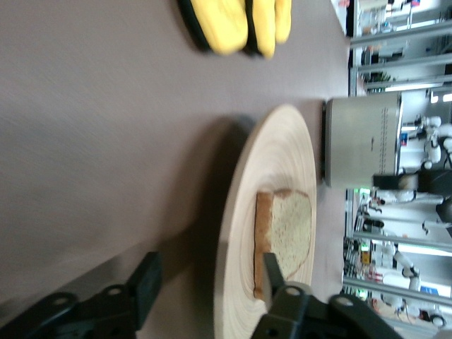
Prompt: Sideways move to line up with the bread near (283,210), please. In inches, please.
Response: right: 2.9

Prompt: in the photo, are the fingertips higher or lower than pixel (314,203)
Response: lower

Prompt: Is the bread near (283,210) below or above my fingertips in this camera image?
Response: above

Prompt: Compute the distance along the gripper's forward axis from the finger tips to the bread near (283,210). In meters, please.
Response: 0.156

